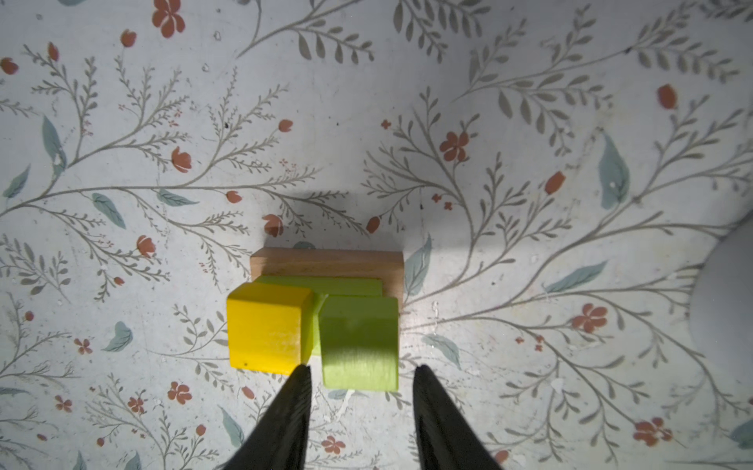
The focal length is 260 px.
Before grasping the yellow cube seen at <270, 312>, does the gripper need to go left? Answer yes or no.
yes
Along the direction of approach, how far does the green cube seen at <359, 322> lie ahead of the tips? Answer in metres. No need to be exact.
0.01
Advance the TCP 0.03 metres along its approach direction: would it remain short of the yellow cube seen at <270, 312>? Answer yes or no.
no
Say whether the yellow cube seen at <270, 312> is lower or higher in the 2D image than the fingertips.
higher
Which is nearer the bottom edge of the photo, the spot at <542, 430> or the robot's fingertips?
the spot at <542, 430>
